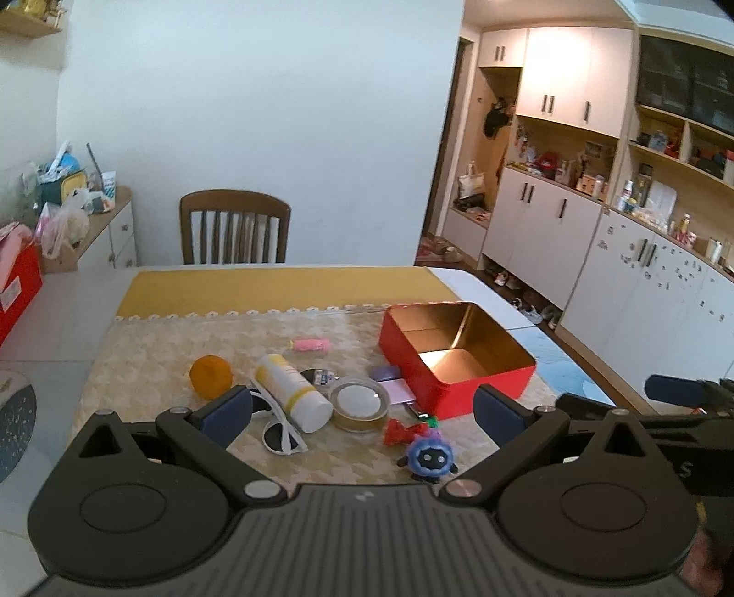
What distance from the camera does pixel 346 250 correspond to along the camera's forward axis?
1550 millimetres

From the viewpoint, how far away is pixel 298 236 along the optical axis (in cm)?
143.0

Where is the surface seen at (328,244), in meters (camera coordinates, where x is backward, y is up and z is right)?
(-1.498, 0.275, -0.160)

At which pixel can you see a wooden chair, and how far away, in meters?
(234, 227), 1.278 meters

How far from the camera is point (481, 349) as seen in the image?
57.7 cm

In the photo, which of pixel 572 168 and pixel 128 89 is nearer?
pixel 128 89

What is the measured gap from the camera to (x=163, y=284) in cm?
59.7

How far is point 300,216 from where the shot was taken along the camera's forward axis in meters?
1.385

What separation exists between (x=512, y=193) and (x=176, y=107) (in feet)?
7.974

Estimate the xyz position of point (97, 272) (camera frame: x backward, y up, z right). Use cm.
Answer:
(-59.3, 7.6, -59.8)

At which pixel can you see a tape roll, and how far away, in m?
(360, 404), 0.405 m

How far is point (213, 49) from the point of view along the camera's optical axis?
0.897 m

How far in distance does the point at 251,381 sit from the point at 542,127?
115.59 inches

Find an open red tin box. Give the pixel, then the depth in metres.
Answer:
(451,394), 0.402 metres

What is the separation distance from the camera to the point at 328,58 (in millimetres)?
1069

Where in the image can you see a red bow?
(404, 432)

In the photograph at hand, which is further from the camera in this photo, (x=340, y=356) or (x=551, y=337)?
(x=551, y=337)

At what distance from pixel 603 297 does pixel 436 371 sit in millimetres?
1917

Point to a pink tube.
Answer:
(312, 345)

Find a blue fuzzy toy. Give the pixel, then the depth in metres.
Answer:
[429, 457], 0.324 metres

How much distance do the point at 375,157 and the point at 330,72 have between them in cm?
41.7

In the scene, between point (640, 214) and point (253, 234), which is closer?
point (253, 234)

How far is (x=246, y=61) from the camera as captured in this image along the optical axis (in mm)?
969
